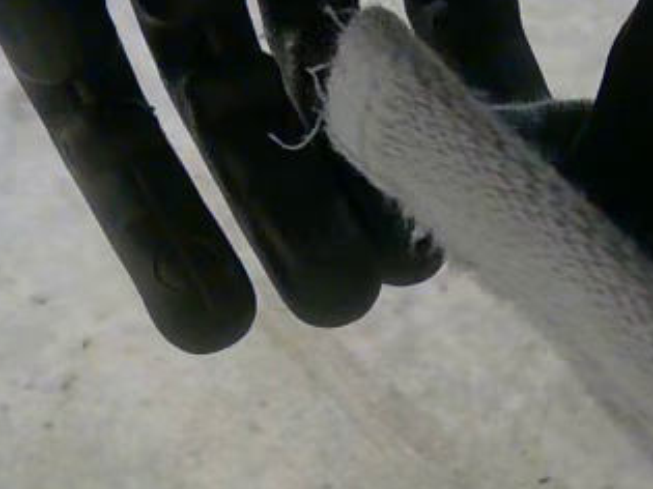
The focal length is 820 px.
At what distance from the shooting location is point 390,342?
73.9cm

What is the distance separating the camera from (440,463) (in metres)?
0.68

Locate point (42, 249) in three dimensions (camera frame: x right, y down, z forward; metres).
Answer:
(-0.264, 0.007, 0.797)

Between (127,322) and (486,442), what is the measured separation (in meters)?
0.34

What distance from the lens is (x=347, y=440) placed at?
2.286ft

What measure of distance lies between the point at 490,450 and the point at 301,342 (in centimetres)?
19.5

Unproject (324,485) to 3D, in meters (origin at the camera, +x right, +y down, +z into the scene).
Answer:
(-0.002, 0.205, 0.679)

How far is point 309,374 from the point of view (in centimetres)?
72.7

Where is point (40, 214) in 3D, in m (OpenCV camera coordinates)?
(-0.270, -0.026, 0.816)

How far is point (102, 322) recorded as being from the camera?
2.490ft

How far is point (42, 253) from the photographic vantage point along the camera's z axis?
0.80 meters

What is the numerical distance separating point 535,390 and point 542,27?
0.43 m

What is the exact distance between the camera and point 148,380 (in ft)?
2.39

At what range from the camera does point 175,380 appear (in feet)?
2.39

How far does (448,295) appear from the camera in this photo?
0.76 m
